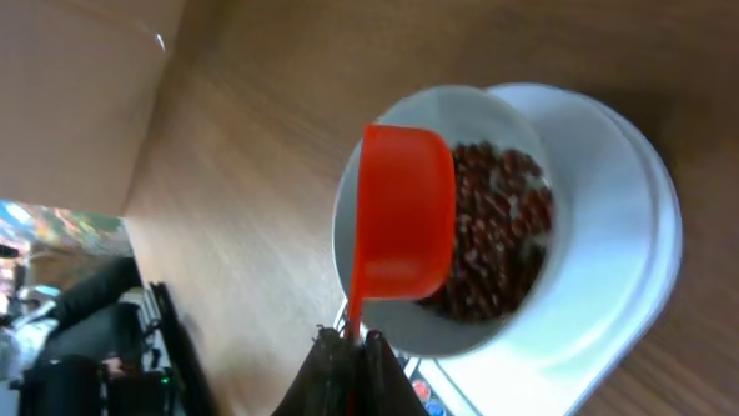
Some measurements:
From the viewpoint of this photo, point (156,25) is 0.772 metres away.
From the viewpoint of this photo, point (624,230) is 0.165 metres away.
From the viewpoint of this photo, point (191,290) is 0.557 metres away.
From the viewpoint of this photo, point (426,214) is 0.116 metres away.
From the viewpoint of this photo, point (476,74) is 0.274 metres away.
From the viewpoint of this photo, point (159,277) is 0.661 metres away.
